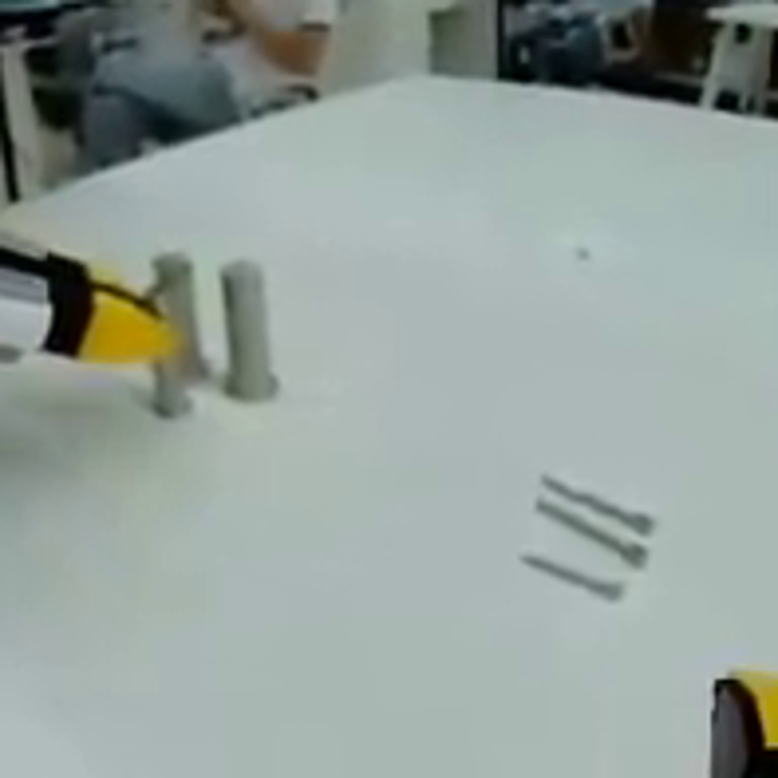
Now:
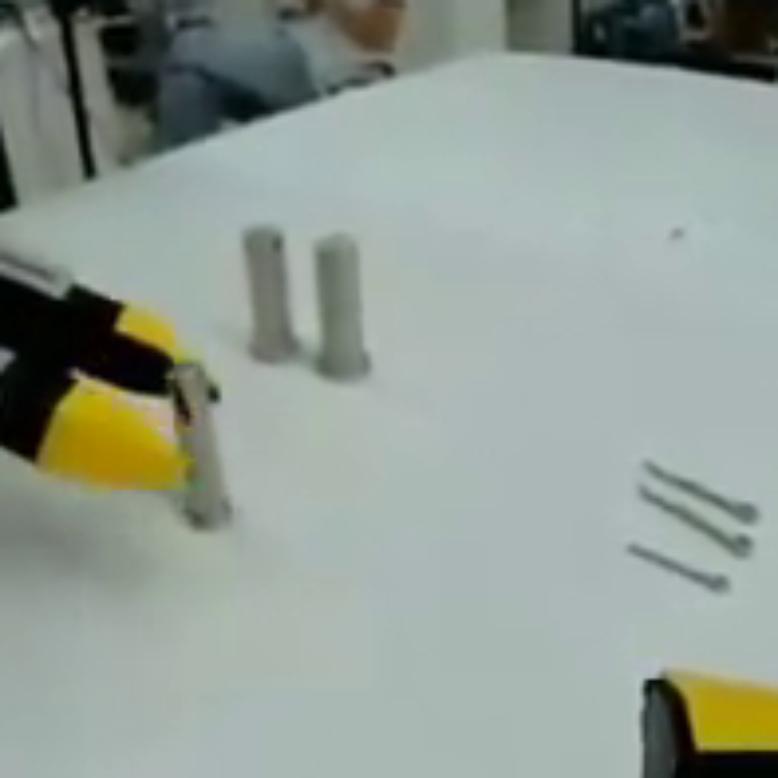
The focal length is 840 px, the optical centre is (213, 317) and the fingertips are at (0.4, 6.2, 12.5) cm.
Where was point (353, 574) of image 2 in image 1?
[263, 586]
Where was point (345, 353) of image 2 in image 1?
[252, 376]
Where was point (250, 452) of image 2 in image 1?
[170, 470]
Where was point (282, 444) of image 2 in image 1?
[197, 463]
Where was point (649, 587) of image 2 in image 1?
[545, 596]
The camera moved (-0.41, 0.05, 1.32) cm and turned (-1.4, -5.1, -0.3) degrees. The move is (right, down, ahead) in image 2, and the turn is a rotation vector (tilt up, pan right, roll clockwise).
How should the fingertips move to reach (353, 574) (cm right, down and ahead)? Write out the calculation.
In image 1: (263, 586)
Lens distortion: too large to triangulate
Depth ≈ 27.1 cm
Right of the camera ≈ 4.7 cm
Down from the camera ≈ 8.7 cm
From the fingertips = (right, down, depth) - fingertips = (4.7, 8.7, 27.1) - (0.4, 6.2, 12.5) = (4.3, 2.5, 14.6) cm
Would the fingertips close on that exact spot? no
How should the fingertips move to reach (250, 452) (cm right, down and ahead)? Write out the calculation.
In image 1: (170, 470)
Lens distortion: too large to triangulate
Depth ≈ 34.4 cm
Right of the camera = (x - centre x) * depth / focal length = (250 - 213) * 34.4 / 840 = 1.5 cm
Down from the camera = (y - centre y) * depth / focal length = (452 - 317) * 34.4 / 840 = 5.5 cm
From the fingertips = (right, down, depth) - fingertips = (1.5, 5.5, 34.4) - (0.4, 6.2, 12.5) = (1.1, -0.7, 21.9) cm
Would the fingertips close on that exact spot? no
